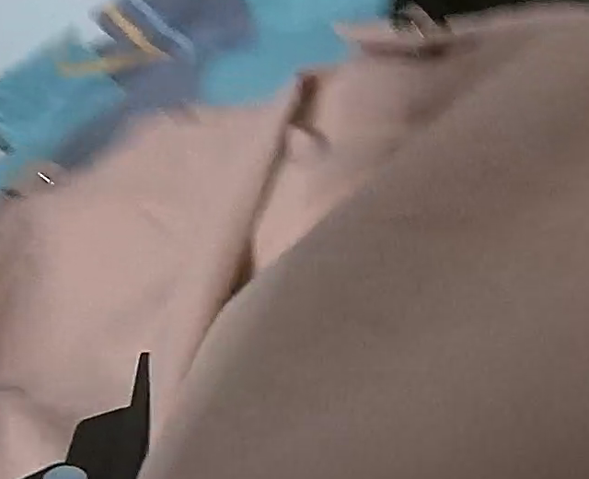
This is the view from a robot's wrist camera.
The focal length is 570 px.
Is the surface at (250, 10) less than 0.7 m from the camera? Write 1 for yes and 0 for no. -> 1
How far back from the lens is the surface at (324, 21)? -> Roughly 0.331 m.
how far away is the surface at (100, 104) from the camera in this shot -> Roughly 0.476 m.
Camera distance of the surface at (50, 77)? -> Roughly 0.523 m.
From the surface at (24, 117), how far is the surface at (250, 10)? -> Roughly 0.348 m.
More than 1 m between the camera and the surface at (24, 117)? Write 1 for yes and 0 for no. -> 0
